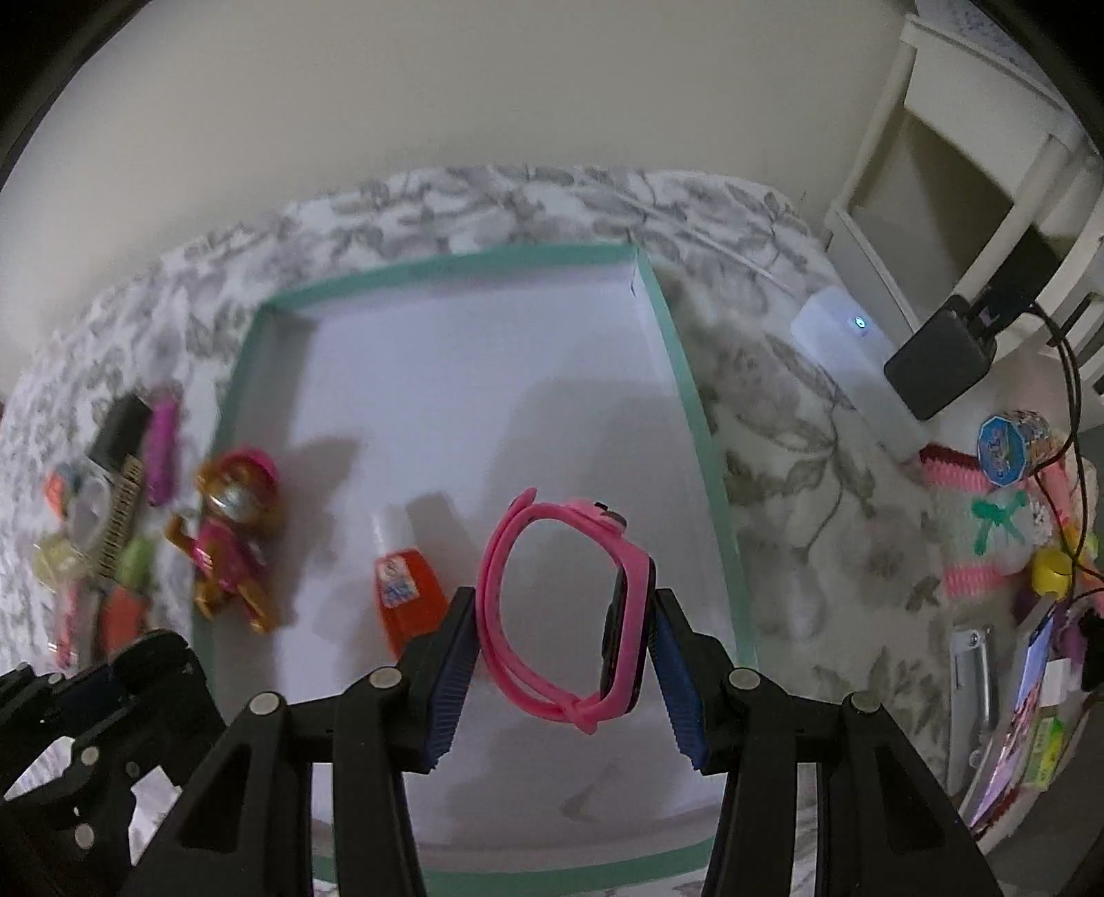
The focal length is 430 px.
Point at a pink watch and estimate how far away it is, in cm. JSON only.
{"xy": [619, 699], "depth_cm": 9.9}
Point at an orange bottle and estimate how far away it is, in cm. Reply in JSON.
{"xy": [412, 605], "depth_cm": 14.2}
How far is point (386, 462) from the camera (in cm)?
18.4
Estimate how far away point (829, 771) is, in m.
0.057
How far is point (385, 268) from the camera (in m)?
0.196
